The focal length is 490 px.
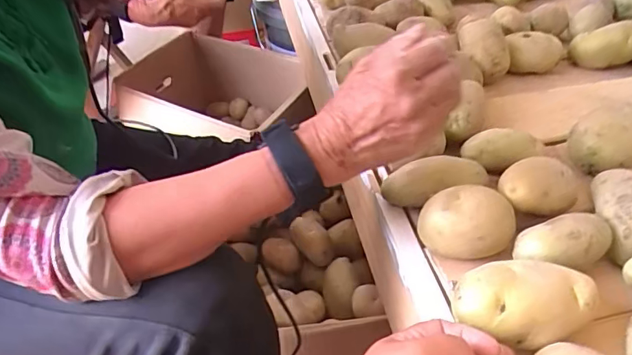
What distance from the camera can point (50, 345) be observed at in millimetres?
420

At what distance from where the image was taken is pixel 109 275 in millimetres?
334

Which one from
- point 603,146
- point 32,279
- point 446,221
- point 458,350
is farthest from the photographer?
point 603,146

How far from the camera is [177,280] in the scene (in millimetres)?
367

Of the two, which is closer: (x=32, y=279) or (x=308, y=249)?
(x=32, y=279)

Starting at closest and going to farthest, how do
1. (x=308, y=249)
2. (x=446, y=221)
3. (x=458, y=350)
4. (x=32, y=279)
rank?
1. (x=458, y=350)
2. (x=32, y=279)
3. (x=446, y=221)
4. (x=308, y=249)

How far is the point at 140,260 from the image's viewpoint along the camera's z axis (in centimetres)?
34.4

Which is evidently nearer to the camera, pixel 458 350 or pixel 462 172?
pixel 458 350

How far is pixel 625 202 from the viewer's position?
41.2cm

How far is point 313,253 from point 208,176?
0.413 metres

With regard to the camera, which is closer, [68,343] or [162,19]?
[68,343]

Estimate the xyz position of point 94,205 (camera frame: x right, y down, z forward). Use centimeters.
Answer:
(-15.1, 1.9, 34.0)

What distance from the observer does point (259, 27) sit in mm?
1378

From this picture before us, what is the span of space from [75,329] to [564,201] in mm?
417

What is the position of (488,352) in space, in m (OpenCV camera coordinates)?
(0.108, 0.110, 0.307)

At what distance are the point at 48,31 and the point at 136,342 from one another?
36.3cm

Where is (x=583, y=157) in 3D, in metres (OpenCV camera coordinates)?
(0.255, -0.019, 0.468)

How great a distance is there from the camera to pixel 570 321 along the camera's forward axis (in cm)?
32.4

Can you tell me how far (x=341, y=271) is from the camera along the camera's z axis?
72.7cm

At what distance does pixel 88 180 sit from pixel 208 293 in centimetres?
12.0

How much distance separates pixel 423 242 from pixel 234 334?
0.574 feet

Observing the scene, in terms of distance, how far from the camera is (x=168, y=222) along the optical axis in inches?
13.44

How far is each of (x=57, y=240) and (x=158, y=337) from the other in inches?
3.96
